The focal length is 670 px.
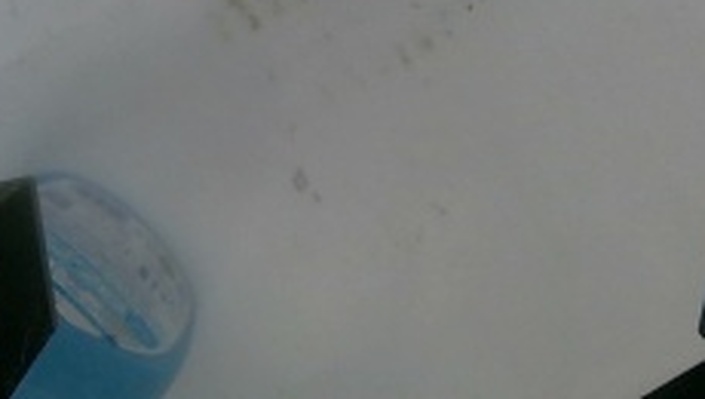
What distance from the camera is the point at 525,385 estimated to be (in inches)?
11.76

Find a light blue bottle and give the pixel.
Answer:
(96, 348)

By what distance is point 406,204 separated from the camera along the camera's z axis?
27.9 cm

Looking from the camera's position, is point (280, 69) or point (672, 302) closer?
point (280, 69)

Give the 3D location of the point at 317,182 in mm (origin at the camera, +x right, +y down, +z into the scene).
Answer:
(-15, -7, 273)

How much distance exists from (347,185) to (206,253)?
2.54 inches

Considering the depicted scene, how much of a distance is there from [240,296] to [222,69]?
0.308ft

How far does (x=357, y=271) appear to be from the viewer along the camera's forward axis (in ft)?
0.924

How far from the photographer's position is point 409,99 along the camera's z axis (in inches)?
10.69

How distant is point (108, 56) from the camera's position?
255 mm

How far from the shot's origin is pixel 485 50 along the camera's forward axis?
271 millimetres

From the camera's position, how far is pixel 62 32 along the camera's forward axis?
9.92 inches

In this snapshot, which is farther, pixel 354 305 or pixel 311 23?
pixel 354 305

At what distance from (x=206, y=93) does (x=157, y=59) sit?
23 mm

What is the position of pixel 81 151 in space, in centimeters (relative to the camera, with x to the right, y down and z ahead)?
(-10.9, -1.9, 26.0)

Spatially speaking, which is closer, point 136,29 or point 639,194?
point 136,29

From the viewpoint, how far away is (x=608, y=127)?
0.928ft

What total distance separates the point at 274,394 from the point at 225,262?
0.062 metres
